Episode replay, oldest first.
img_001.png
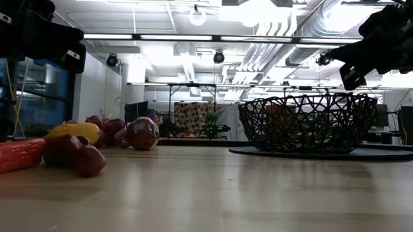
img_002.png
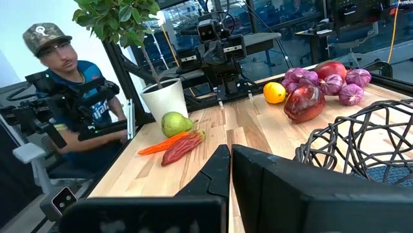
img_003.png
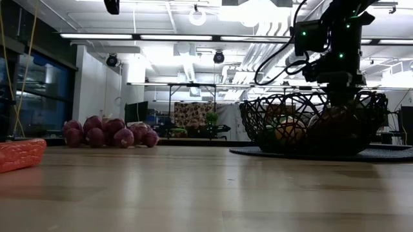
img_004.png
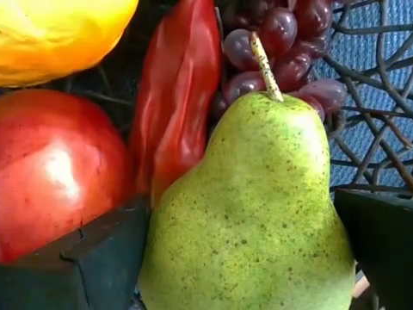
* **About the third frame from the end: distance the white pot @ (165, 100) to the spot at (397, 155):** 20.3 inches.
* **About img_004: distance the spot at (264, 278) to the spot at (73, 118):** 3.2 inches.
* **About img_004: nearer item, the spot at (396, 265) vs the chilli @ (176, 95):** The spot at (396, 265).
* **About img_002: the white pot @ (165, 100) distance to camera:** 23.7 inches.
